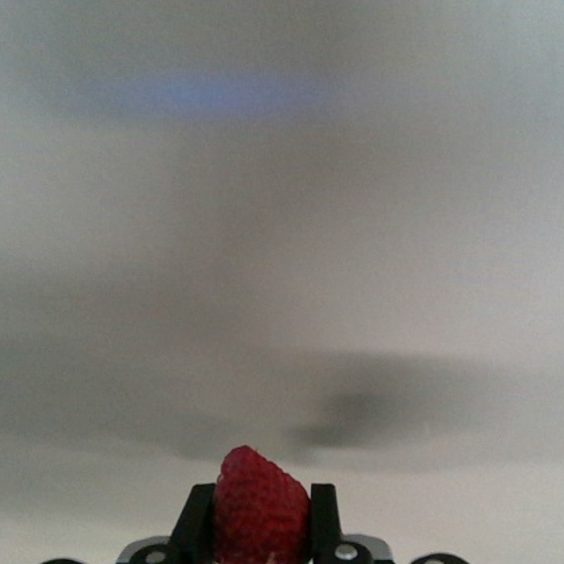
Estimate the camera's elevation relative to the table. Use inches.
Approx. 4.9 in
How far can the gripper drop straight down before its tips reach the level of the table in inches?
Approx. 1.1 in
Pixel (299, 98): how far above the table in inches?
Approx. 0.0 in
